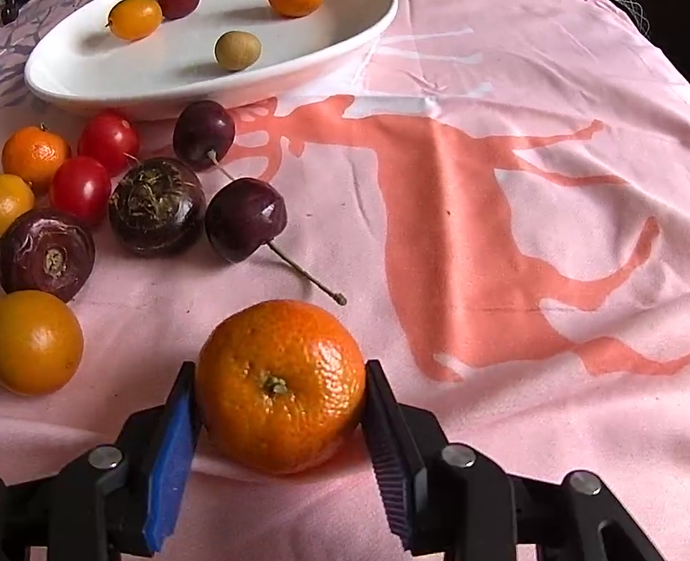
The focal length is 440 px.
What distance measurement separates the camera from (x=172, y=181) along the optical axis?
0.504 ft

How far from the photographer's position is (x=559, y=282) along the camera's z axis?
15.4 centimetres

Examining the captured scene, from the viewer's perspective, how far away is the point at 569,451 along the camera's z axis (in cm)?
11.4

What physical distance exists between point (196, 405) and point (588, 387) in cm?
11.9

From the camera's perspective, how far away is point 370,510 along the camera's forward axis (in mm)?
104

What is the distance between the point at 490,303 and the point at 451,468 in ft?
0.279

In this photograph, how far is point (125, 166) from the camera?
185mm

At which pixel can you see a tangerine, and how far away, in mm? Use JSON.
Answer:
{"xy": [280, 385], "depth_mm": 98}

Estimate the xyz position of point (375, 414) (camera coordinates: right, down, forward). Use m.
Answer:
(0.007, 0.031, 0.098)

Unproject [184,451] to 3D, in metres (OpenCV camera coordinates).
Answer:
(-0.035, 0.039, 0.089)

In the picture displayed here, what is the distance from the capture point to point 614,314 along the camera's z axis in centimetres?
14.5

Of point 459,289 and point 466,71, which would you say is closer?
point 459,289

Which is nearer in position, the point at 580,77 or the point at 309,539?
the point at 309,539

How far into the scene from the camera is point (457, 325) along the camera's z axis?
14.4 cm

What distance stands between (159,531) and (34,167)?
0.178m

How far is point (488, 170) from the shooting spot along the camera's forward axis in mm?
188

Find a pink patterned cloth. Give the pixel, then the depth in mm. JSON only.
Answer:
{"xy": [540, 195], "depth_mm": 179}

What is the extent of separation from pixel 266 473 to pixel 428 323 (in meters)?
0.070

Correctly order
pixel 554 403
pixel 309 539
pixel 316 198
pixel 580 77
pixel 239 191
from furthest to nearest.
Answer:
pixel 580 77
pixel 316 198
pixel 239 191
pixel 554 403
pixel 309 539
